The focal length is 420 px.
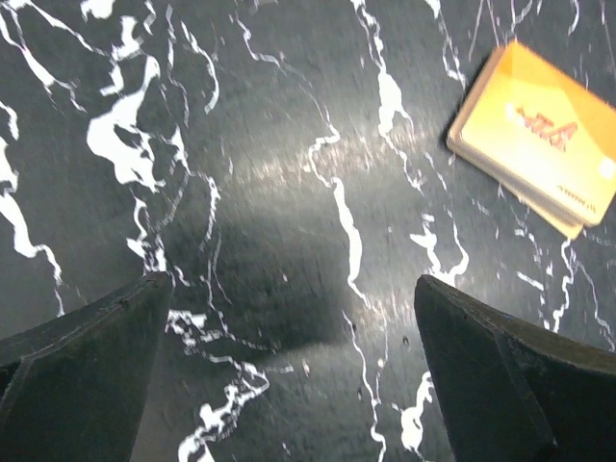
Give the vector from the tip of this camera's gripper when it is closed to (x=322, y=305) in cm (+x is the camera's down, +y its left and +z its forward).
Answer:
(1.7, -1.4, 5.1)

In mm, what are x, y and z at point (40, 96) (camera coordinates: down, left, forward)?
(-58, 116, 177)

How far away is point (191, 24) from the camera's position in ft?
0.614

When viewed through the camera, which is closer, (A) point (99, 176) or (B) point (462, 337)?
(B) point (462, 337)

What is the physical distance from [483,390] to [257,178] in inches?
5.16

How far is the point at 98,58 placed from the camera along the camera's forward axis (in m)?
0.181

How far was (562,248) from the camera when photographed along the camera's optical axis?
221 millimetres

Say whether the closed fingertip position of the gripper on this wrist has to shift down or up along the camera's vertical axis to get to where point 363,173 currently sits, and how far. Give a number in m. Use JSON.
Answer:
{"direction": "up", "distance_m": 0.047}

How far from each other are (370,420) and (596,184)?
162 mm

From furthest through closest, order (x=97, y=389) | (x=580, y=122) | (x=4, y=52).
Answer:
(x=580, y=122) → (x=4, y=52) → (x=97, y=389)

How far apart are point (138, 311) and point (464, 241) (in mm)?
158

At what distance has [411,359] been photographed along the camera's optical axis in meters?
0.208

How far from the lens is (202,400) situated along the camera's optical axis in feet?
0.627

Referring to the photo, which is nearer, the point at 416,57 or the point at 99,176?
the point at 99,176

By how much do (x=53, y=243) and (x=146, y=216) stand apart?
0.042 metres

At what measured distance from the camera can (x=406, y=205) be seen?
0.206 meters

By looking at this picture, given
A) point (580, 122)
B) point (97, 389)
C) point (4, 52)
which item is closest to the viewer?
point (97, 389)

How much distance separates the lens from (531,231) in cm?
21.8

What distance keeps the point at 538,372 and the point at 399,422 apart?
14.9cm

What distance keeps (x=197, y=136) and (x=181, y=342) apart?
95mm

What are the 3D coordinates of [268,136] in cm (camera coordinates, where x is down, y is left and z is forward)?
(-4.4, 1.9, 19.4)

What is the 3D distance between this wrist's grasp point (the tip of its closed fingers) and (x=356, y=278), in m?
0.061

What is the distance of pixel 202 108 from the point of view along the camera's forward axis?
0.619ft

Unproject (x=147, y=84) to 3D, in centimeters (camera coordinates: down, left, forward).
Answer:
(-6.6, 7.2, 18.4)

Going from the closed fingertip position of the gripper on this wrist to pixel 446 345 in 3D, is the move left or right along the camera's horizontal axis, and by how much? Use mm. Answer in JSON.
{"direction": "right", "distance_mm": 47}

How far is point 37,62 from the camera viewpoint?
176mm
